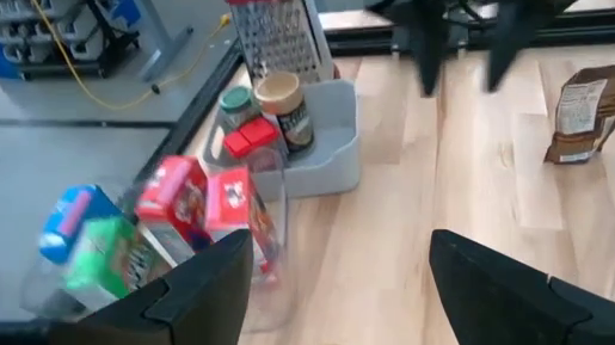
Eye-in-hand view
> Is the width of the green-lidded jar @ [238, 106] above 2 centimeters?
yes
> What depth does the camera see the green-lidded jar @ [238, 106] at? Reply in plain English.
The distance between the lens and the green-lidded jar @ [238, 106] is 49.2 centimeters.
